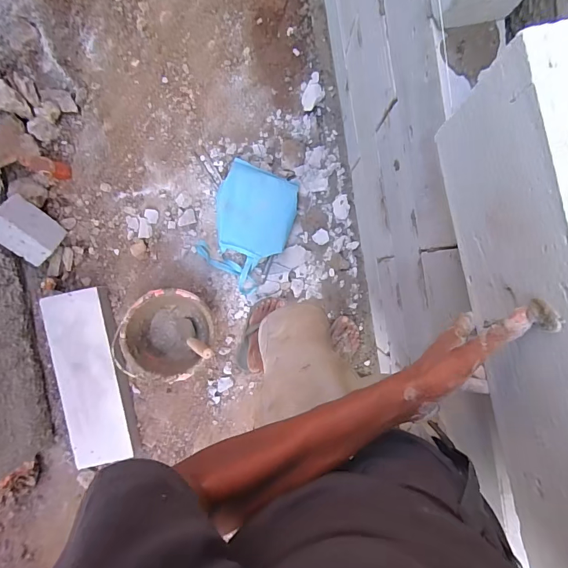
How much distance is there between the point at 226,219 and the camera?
1.271m

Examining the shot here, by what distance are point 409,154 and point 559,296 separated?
1.506 ft

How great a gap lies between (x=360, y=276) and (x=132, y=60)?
3.328 feet

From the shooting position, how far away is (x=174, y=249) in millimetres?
1306

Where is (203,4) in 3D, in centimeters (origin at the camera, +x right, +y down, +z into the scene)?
(-25.3, -88.2, 122.3)

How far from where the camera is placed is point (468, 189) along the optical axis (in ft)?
1.417

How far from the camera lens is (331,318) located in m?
1.370

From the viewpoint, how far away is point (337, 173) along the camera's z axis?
1.296m

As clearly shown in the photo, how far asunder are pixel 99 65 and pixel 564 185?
54.84 inches

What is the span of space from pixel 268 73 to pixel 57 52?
0.674 m

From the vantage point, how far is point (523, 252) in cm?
35.5

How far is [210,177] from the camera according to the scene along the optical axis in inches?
51.45

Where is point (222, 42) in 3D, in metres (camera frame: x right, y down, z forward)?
(-0.197, -0.777, 1.248)

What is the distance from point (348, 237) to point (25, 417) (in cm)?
117.4

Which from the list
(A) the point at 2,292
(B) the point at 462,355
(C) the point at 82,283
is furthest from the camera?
(C) the point at 82,283

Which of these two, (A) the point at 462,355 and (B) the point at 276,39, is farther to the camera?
(B) the point at 276,39

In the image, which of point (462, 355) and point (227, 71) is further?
point (227, 71)

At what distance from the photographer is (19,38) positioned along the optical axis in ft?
4.022

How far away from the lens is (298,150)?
131.0 centimetres

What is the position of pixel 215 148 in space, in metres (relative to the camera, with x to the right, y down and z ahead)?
(-0.229, -0.456, 1.307)

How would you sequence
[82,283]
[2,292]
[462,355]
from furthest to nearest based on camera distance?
[82,283], [2,292], [462,355]

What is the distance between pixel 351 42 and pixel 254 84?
40.5 centimetres
